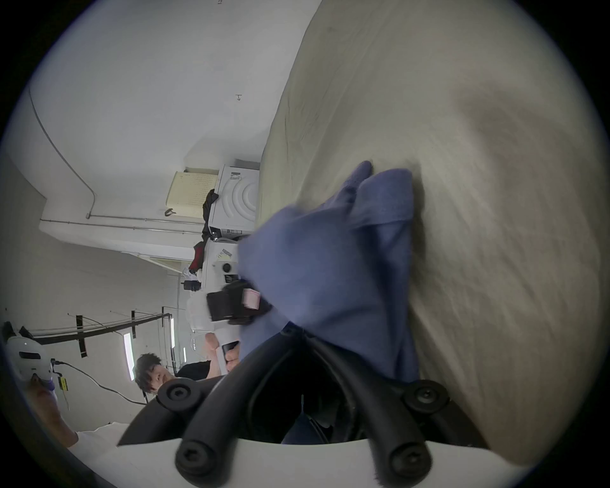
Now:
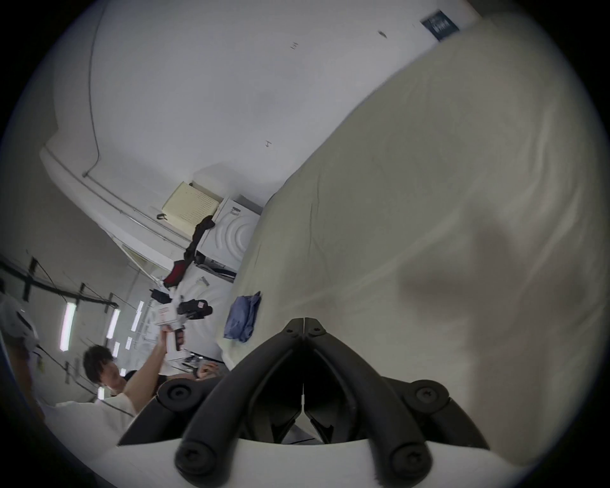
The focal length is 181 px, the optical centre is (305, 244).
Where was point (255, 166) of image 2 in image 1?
[237, 125]
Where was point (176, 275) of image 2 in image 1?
[198, 258]
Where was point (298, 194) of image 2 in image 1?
[277, 123]
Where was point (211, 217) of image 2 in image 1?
[213, 191]
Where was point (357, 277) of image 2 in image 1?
[324, 129]
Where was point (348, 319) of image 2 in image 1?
[325, 189]
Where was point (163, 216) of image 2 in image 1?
[171, 211]
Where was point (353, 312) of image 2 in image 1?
[329, 174]
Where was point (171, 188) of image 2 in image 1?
[170, 184]
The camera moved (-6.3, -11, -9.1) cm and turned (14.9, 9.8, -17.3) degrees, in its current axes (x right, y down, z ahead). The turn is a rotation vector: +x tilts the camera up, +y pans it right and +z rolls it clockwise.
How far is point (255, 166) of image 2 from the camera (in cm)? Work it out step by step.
Match in image 1: (237, 125)
Lens distortion: too large to triangulate
Estimated depth ≈ 126.8 cm
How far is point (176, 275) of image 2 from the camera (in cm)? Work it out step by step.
Match in image 1: (198, 258)
Lens distortion: too large to triangulate
Estimated depth ≈ 102.1 cm
